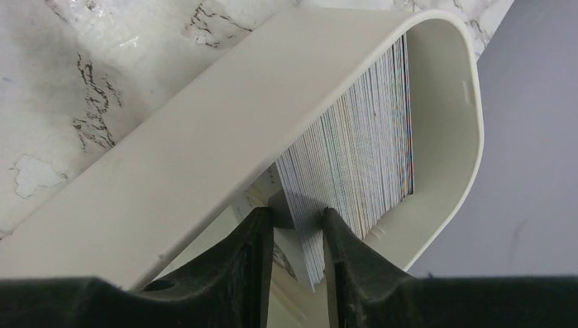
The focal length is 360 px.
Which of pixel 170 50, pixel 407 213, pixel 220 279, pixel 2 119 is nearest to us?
pixel 220 279

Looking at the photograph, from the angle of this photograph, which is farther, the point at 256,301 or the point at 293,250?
the point at 293,250

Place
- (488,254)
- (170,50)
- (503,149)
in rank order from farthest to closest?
(503,149) → (488,254) → (170,50)

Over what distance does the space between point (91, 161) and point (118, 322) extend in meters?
0.12

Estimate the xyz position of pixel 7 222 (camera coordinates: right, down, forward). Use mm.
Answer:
(-103, 21, 136)

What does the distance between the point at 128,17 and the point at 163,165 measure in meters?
0.06

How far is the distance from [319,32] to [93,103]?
88mm

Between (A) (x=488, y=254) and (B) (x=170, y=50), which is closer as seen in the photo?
(B) (x=170, y=50)

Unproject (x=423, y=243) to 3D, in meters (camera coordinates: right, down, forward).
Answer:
(0.063, 0.037, 0.164)

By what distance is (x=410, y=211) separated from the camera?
0.582ft

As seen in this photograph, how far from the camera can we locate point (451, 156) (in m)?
0.17

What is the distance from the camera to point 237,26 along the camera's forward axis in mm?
158

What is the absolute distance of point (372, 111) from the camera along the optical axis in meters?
0.15

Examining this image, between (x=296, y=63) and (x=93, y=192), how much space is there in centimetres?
8.3

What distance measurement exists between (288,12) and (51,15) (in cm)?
8.8

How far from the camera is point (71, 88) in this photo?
13.2 centimetres

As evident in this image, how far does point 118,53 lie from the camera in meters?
0.14

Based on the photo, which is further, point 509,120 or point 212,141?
point 509,120

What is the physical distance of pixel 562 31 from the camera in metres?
0.27

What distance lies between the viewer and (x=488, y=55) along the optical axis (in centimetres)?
30.0

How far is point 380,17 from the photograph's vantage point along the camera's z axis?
0.394 feet

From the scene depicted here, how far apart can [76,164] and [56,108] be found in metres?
0.02

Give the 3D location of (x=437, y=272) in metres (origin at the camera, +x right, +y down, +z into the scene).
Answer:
(0.114, 0.083, 0.266)
